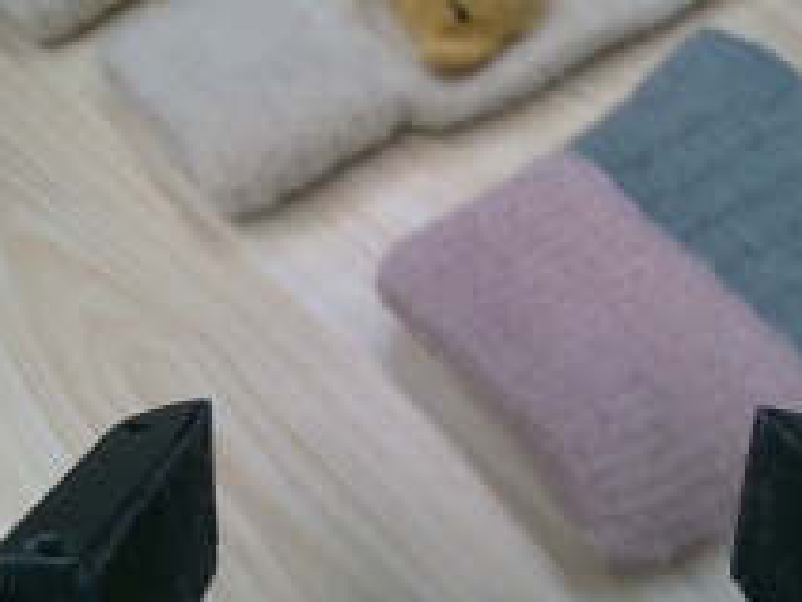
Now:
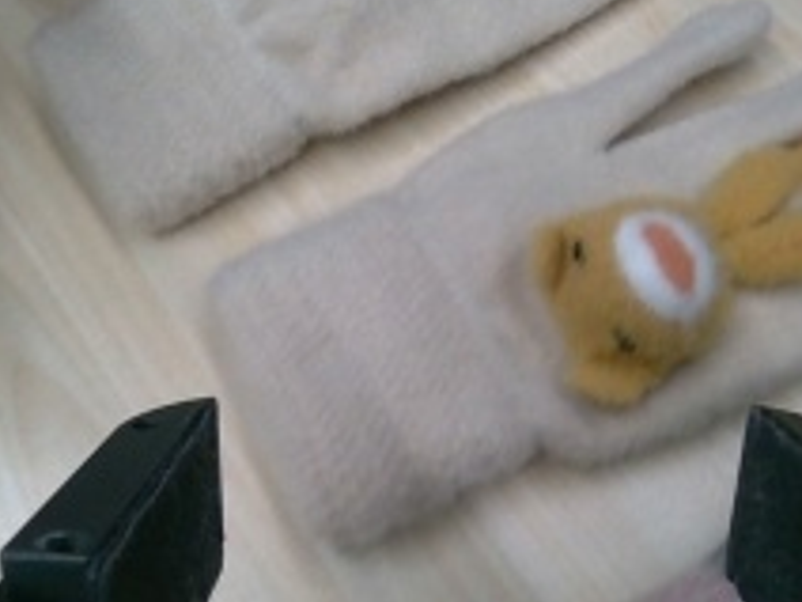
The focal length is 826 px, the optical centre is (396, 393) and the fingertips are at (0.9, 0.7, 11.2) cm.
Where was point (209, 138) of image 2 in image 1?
out of view
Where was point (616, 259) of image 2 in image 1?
out of view
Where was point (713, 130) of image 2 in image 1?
out of view
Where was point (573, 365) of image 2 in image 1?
[422, 44]
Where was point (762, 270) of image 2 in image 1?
out of view
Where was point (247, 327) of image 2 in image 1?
[139, 62]
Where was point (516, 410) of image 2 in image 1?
[378, 79]
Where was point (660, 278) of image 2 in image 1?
out of view
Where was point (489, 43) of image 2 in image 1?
out of view
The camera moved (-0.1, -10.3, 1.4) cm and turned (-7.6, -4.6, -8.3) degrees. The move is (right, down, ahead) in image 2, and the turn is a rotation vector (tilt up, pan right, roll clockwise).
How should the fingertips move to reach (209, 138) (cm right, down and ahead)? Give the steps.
Match in image 1: out of view, so can't triangulate
Depth by eye ≈ 20.7 cm
Right of the camera = (x - centre x) * depth / focal length = (209 - 396) * 20.7 / 826 = -4.7 cm
Down from the camera = (y - centre y) * depth / focal length = (138 - 393) * 20.7 / 826 = -6.4 cm
Offset = (right, down, depth) - fingertips = (-4.7, -6.4, 20.7) - (0.9, 0.7, 11.2) = (-5.6, -7.1, 9.5) cm
Between the fingers? no
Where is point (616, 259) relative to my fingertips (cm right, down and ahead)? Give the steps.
Match in image 1: out of view, so can't triangulate
Depth by eye ≈ 16.7 cm
Right of the camera = (x - centre x) * depth / focal length = (616 - 396) * 16.7 / 826 = 4.4 cm
Down from the camera = (y - centre y) * depth / focal length = (259 - 393) * 16.7 / 826 = -2.7 cm
Offset = (right, down, depth) - fingertips = (4.4, -2.7, 16.7) - (0.9, 0.7, 11.2) = (3.5, -3.4, 5.5) cm
Between the fingers? no
